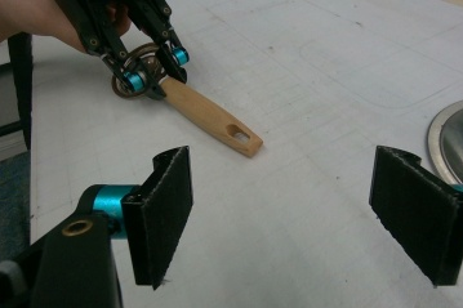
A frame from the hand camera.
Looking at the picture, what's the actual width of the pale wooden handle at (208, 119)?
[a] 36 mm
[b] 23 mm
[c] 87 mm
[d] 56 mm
[b]
